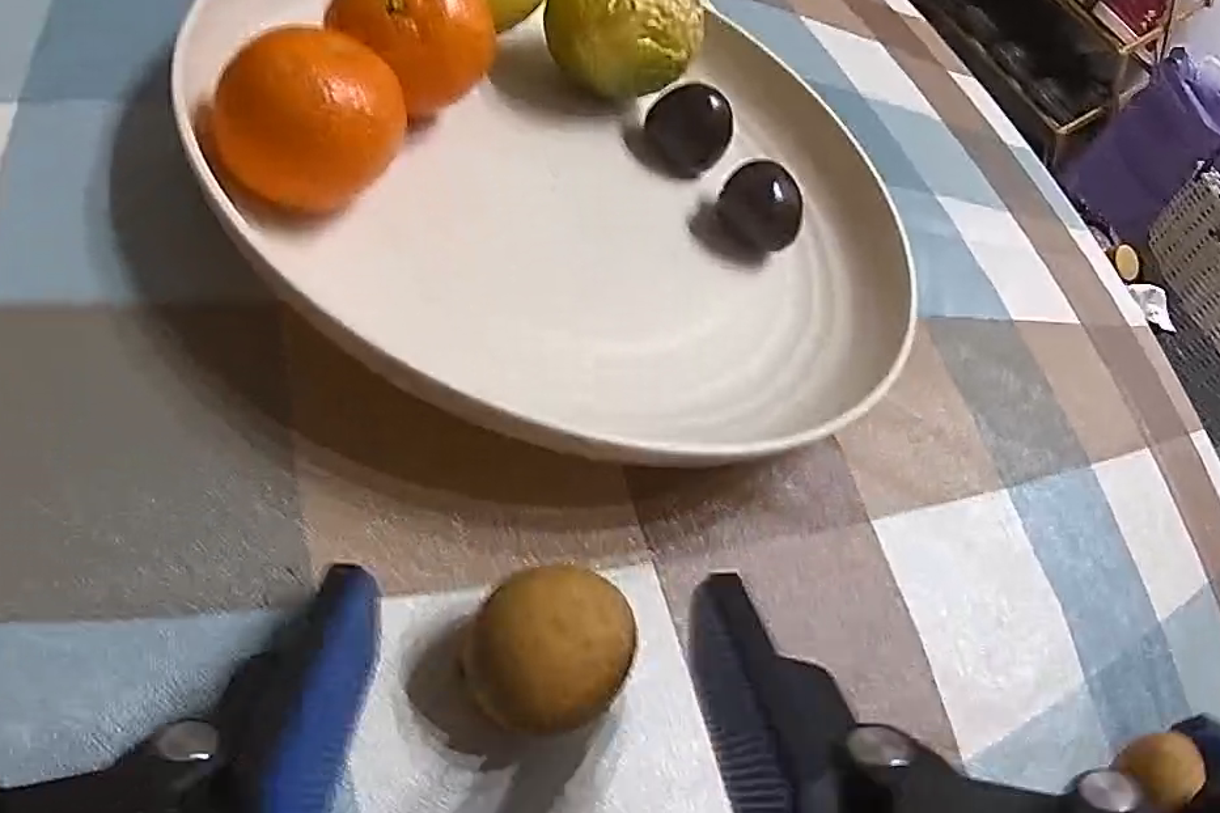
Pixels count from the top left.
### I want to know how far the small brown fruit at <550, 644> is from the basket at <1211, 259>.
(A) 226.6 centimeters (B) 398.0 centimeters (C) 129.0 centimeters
C

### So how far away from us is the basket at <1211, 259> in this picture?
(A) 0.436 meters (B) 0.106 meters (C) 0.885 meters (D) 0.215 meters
C

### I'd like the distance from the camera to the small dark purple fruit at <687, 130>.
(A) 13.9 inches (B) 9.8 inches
B

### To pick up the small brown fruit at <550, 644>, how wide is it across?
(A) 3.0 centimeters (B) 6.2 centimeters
A

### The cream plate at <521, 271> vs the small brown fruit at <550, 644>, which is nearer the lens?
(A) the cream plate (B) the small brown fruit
B

